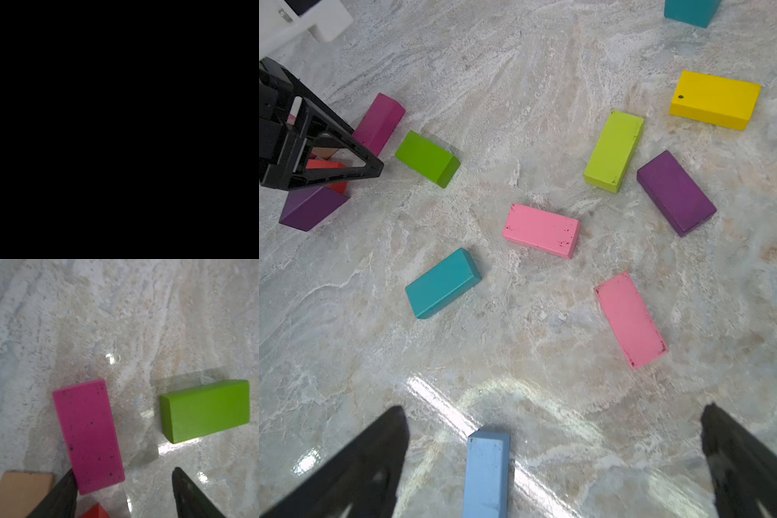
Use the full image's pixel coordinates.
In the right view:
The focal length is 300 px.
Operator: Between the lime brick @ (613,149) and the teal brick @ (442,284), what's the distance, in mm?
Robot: 178
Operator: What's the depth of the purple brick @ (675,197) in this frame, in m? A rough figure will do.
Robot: 0.23
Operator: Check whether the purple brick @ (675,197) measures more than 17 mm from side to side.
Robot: Yes
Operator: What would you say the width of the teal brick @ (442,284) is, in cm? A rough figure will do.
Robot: 3
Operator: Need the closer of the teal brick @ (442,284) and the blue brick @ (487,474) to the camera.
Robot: blue brick
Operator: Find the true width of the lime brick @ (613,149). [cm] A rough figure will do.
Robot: 3
